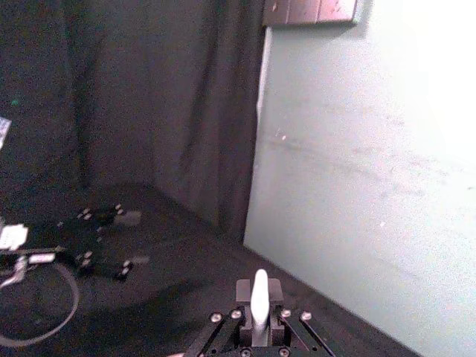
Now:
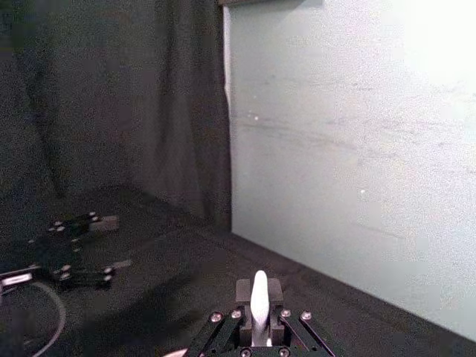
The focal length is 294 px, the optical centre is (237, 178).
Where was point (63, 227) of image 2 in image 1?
[90, 216]
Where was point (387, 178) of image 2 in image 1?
[410, 215]
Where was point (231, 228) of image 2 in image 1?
[243, 241]
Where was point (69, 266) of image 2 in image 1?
[91, 254]
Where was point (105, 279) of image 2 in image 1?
[122, 272]
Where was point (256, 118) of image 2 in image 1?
[283, 138]
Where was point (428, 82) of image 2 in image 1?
[464, 123]
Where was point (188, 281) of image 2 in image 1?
[198, 287]
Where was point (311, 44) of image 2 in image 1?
[348, 72]
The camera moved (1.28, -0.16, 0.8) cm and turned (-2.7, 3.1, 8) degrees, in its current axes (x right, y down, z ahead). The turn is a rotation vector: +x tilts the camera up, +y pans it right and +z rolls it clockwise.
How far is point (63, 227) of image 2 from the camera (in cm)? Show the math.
Same point in image 1: (90, 216)
Lens distortion: small
Without the rotation = (90, 216) rotated by (2.7, -3.1, -8) degrees = (77, 225)
Shift in x = 77 - 63 = 14 px
Pixels from centre = 77 - 237 = -160 px
Depth = (focal length * move right - pixels from centre * move ahead) / shift = (294 * 1.28 - (-160) * 0.8) / 14 = (376.32 - (-128)) / 14 = 504.32 / 14 = 36.0 cm
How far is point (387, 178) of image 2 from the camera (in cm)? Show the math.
Same point in image 1: (410, 215)
Lens distortion: small
Without the rotation = (410, 215) rotated by (2.7, -3.1, -8) degrees = (391, 178)
Shift in x = 391 - 387 = 4 px, too small to triangulate
Estimated depth ~ 66.7 cm
